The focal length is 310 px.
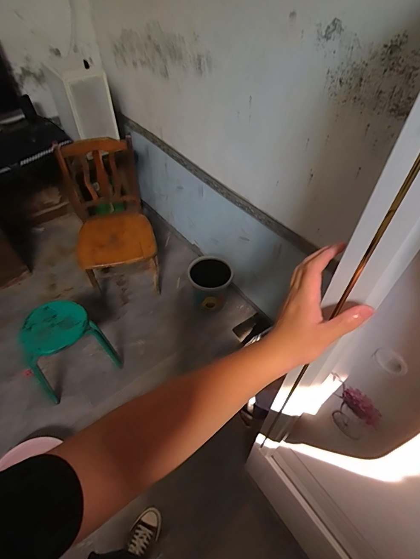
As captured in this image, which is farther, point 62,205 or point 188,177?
point 62,205

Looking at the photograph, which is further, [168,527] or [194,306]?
[194,306]

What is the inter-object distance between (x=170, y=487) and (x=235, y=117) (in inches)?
61.35

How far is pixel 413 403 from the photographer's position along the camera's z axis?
1.364ft

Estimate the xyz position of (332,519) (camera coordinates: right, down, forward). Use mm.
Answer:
(354, 695, 904)

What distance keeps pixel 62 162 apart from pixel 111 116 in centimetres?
41.5

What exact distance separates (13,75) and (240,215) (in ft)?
5.442

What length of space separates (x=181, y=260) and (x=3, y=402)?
123.5 cm

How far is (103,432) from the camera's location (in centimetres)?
36.5

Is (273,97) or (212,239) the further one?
(212,239)

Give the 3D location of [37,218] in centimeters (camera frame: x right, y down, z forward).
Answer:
(-121.1, -42.9, 218.8)

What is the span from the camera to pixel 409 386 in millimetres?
411

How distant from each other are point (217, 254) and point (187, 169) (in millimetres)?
521

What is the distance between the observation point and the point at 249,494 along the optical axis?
1265mm

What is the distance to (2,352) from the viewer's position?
1.625 meters

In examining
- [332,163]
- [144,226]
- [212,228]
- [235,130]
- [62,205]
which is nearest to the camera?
[332,163]

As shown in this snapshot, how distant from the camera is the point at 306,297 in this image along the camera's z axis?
15.55 inches

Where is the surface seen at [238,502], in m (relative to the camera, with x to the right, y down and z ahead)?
(0.114, 0.900, 1.259)

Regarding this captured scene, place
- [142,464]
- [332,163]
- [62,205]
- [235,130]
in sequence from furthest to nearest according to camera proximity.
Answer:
[62,205]
[235,130]
[332,163]
[142,464]

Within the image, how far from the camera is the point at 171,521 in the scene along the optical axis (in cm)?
122.3

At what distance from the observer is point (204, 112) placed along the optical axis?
1.442m

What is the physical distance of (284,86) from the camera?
1103mm

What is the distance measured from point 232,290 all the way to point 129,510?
118.7 cm
